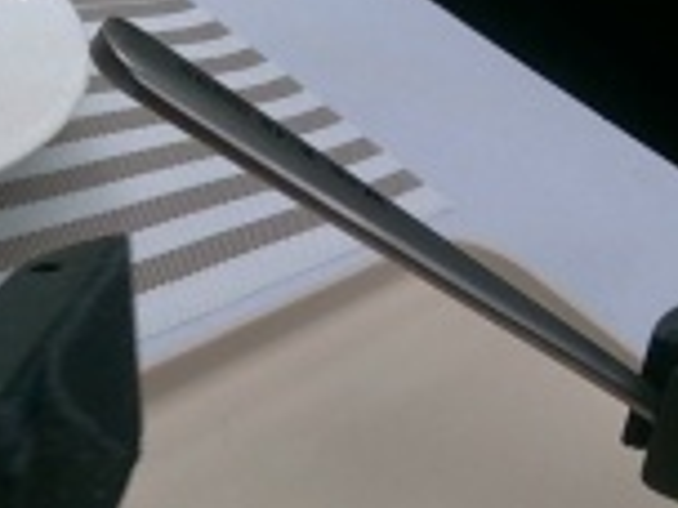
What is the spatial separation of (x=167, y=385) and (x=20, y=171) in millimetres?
99

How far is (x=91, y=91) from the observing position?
351 millimetres

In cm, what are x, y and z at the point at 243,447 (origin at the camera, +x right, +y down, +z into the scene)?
(-2.4, 4.9, 24.1)

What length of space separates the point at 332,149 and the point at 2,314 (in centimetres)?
30.6

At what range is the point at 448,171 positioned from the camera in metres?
0.41

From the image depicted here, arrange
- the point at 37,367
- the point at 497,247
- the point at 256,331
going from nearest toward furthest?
the point at 37,367, the point at 256,331, the point at 497,247

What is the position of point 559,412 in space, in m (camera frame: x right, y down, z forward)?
(0.070, 0.050, 0.303)

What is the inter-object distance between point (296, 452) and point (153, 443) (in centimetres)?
3.8

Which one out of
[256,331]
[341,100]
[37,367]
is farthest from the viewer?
[341,100]

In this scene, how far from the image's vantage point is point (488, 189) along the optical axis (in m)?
0.42

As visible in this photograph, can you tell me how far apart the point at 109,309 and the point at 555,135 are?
16.69 inches

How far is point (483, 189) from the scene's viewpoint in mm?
414

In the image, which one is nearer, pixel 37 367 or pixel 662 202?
pixel 37 367

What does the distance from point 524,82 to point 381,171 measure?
0.18 metres

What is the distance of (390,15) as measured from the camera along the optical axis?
0.54 meters

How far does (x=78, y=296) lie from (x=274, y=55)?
36.2 cm

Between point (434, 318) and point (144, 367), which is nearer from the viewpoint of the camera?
point (144, 367)

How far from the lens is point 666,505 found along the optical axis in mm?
287

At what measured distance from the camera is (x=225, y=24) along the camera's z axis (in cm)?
44.5

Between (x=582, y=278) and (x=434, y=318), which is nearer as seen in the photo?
(x=434, y=318)

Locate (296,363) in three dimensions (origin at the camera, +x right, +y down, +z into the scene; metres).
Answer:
(-0.012, 0.031, 0.273)

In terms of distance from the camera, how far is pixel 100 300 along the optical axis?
0.304ft

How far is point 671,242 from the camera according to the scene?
0.44m
